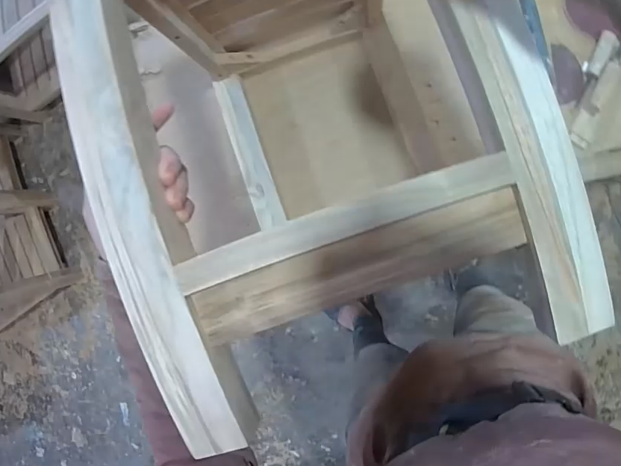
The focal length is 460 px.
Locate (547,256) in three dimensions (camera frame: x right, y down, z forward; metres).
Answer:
(0.143, 0.011, 0.252)

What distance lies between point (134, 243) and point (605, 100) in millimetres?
752

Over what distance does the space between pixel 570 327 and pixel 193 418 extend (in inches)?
10.03

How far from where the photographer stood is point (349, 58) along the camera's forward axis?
0.741 meters

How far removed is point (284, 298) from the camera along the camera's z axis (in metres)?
0.285

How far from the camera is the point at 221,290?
28.7 cm

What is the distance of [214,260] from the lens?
0.276m

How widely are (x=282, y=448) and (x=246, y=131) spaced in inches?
38.80

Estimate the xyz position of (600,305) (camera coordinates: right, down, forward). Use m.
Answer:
(0.185, 0.042, 0.250)

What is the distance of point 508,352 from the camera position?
1.254 ft

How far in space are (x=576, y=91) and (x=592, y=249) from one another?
1.978 ft

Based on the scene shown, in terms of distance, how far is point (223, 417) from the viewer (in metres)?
0.282

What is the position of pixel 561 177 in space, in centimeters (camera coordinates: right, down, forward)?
(15.1, -3.8, 25.1)

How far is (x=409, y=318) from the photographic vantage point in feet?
3.975

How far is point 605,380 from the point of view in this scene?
44.59 inches

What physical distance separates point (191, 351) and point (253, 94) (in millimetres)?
600

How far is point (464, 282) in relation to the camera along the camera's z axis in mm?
1027
